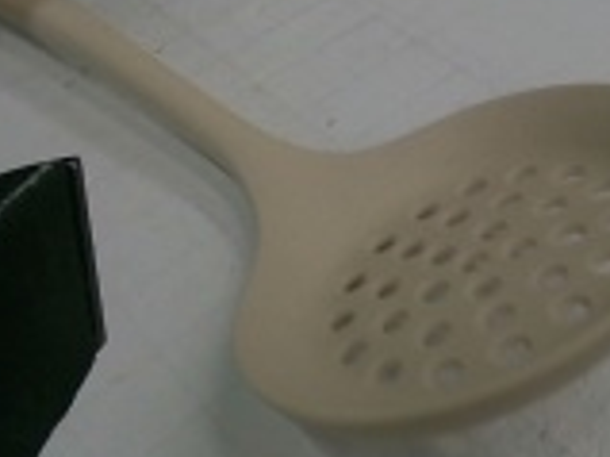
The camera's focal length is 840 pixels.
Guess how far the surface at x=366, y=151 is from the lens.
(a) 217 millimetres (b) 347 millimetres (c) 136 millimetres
a
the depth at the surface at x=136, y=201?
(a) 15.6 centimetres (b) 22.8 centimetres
b
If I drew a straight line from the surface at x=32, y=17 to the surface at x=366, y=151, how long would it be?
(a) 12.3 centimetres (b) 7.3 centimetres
a
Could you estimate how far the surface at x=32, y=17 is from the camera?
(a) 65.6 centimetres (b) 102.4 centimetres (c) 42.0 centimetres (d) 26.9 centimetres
d
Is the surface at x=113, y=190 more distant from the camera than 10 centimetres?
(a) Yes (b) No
a
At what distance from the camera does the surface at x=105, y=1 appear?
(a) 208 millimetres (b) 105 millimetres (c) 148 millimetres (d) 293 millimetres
d
